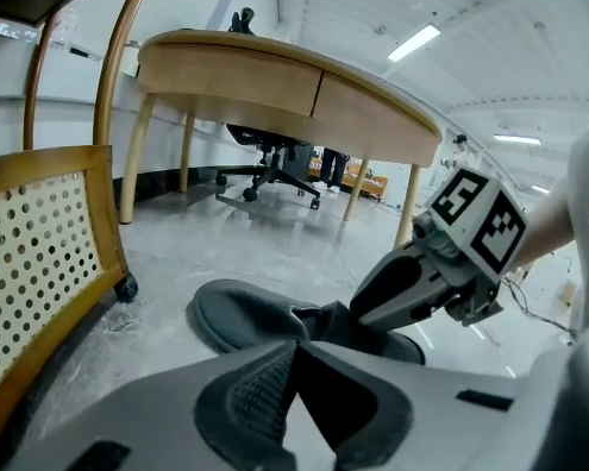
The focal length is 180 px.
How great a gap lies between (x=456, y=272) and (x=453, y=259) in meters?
0.012

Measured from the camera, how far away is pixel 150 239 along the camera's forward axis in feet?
1.116

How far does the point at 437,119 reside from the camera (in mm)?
3445

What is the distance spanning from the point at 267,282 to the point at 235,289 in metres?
0.102

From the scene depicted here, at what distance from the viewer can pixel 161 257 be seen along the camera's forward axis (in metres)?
0.297

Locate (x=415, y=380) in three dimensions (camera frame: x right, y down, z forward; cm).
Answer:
(4.4, 5.2, 4.5)

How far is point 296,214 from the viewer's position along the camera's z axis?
2.713 feet

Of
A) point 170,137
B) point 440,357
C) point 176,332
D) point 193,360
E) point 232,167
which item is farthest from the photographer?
point 232,167

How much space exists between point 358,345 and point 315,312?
5.9cm

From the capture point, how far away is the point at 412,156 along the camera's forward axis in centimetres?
45.7

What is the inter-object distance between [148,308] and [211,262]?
0.485 ft

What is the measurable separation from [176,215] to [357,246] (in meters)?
0.611

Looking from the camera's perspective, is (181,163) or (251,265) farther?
(181,163)

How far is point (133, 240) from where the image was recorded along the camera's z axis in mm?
318

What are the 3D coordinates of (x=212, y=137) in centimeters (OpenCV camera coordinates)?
(-51.0, -62.1, 100.4)

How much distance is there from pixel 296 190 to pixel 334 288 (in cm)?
142.0

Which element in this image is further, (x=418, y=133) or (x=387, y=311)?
(x=418, y=133)

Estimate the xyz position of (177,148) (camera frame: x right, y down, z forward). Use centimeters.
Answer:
(-52.6, -40.5, 69.7)

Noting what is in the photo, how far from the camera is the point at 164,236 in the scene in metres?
0.370

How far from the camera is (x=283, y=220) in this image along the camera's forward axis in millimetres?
688

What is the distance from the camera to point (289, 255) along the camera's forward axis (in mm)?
431

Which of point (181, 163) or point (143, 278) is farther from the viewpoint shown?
point (181, 163)

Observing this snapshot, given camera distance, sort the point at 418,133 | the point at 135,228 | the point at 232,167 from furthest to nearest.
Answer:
the point at 232,167
the point at 418,133
the point at 135,228
